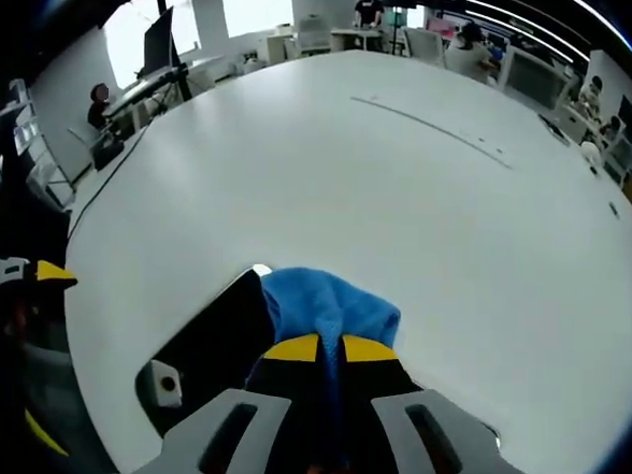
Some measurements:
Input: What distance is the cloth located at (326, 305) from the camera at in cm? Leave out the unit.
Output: 11.8
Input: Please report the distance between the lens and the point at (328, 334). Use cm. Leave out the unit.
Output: 10.5
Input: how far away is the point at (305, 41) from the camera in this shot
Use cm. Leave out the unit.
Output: 237.8
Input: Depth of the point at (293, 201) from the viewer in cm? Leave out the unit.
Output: 20.6
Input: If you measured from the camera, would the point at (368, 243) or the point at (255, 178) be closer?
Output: point at (368, 243)
